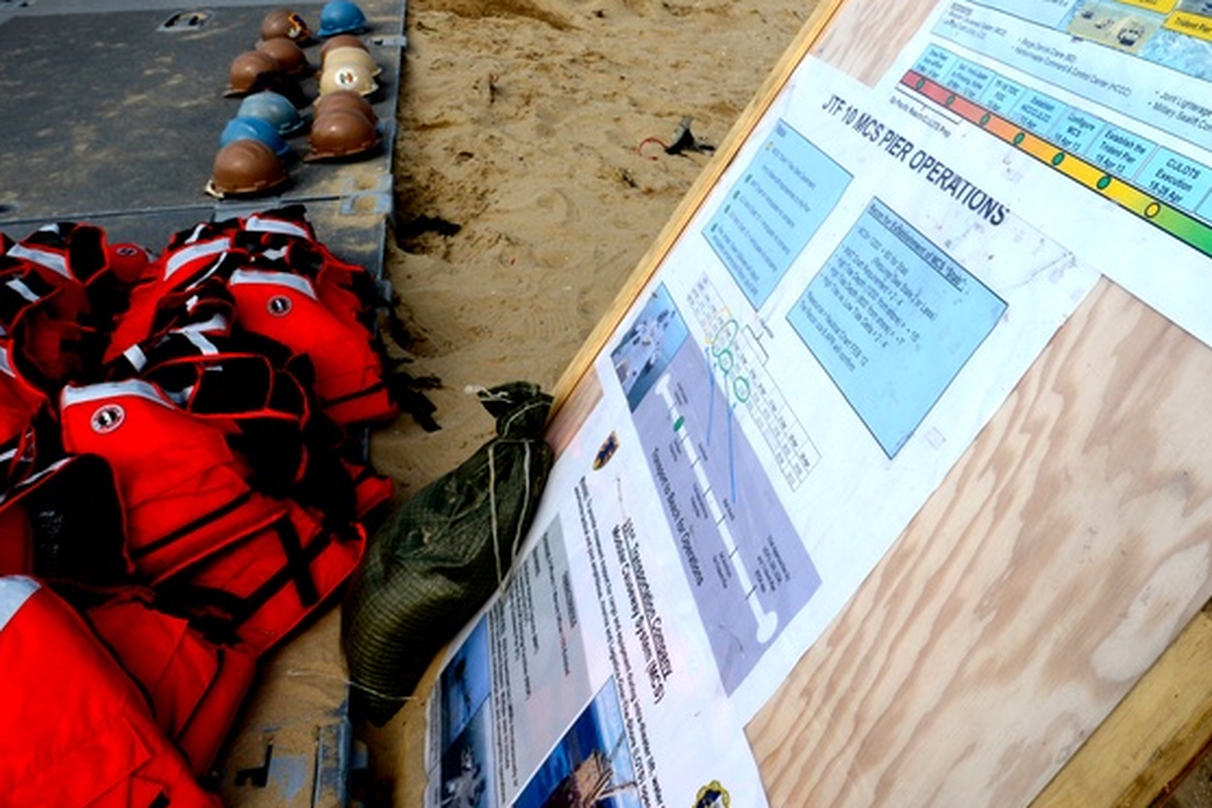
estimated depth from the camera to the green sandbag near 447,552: 146.4 centimetres
